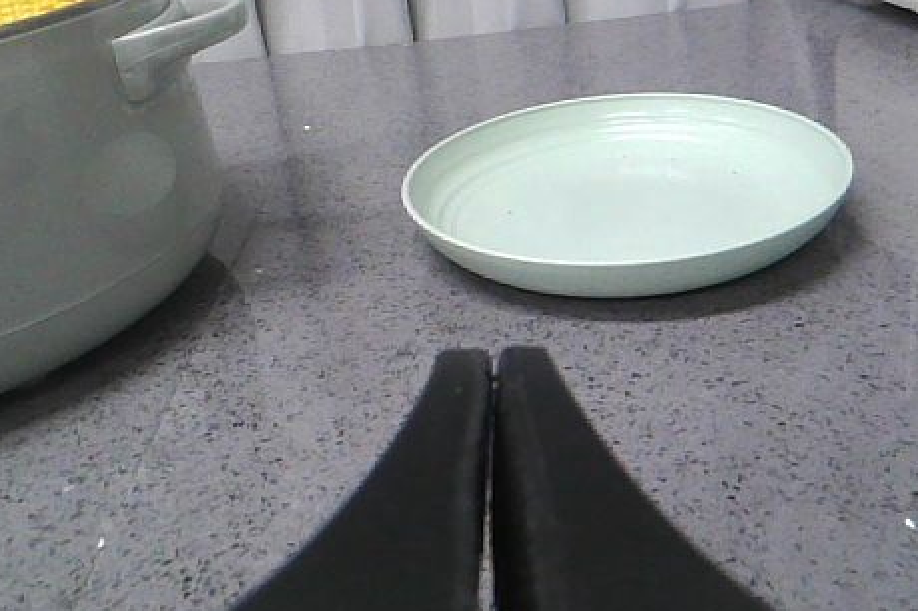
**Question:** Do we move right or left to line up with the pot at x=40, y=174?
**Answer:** left

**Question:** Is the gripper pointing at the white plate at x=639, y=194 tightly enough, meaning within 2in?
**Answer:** nope

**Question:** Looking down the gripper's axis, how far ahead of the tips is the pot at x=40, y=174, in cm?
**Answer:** 21.6cm

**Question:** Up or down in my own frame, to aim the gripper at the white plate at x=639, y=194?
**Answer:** down

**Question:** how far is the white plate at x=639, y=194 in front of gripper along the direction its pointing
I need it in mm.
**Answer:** 332mm

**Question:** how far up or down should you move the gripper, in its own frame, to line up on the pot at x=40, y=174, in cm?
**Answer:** 5.0cm down

